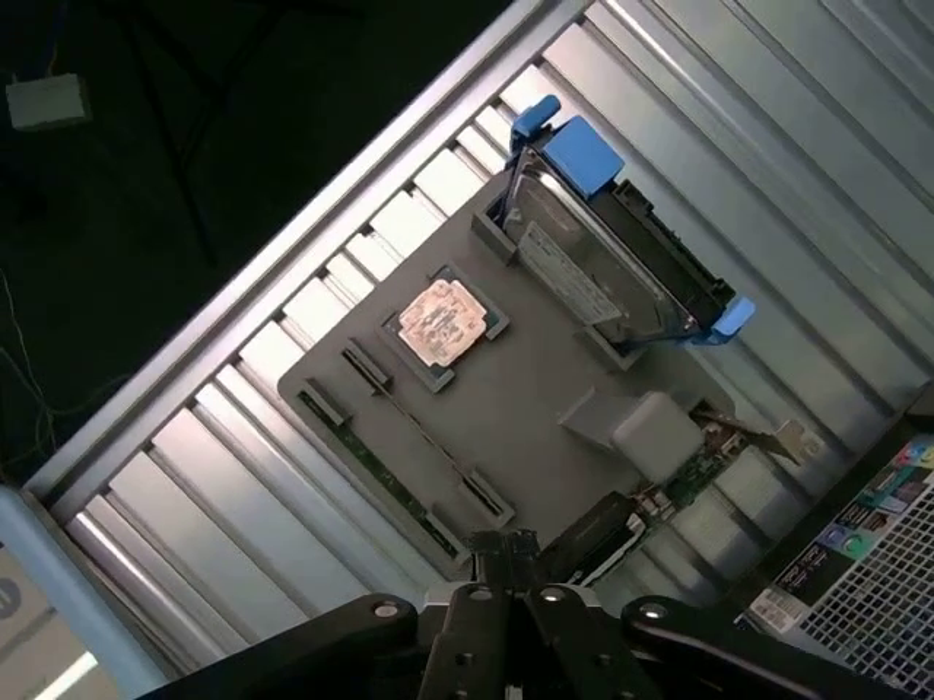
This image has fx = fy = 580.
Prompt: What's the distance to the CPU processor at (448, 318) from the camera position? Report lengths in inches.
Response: 13.8 inches

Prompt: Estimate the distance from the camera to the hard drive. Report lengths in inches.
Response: 9.1 inches

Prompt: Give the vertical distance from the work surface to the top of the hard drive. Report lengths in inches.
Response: 6.1 inches

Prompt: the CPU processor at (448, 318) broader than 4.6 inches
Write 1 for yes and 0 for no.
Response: 0

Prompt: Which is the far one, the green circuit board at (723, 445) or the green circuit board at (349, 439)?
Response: the green circuit board at (349, 439)

